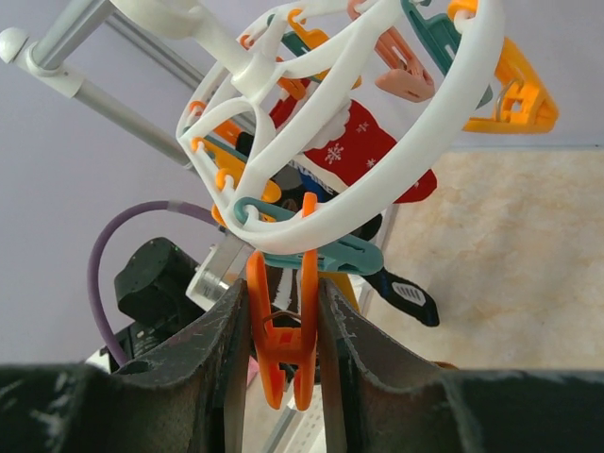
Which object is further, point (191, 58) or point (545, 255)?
point (191, 58)

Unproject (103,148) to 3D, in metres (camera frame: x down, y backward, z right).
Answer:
(-0.149, -0.773, -0.380)

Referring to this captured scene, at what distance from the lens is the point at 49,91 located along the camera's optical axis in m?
0.704

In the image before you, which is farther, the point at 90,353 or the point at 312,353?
the point at 90,353

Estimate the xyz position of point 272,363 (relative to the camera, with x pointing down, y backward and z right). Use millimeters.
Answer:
(46, -135, -10)

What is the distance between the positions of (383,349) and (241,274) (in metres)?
0.215

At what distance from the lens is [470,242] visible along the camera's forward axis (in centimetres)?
60.0

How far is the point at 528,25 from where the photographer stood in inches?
17.55

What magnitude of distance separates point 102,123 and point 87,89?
0.456m

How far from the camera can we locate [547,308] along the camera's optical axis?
497mm

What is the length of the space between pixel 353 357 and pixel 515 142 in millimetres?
644

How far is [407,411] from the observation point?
0.145ft

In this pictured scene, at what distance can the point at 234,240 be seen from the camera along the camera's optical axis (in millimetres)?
288

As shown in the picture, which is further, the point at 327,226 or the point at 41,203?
the point at 41,203

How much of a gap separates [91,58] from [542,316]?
83.5 centimetres

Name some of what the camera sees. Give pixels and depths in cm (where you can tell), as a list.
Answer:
- hanger (369,211)
- black sock (403,297): 52.0 cm
- orange clip (280,344): 13.4 cm
- red snowflake sock (350,142)

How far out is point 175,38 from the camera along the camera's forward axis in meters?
0.206

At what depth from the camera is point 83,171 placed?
29.76 inches
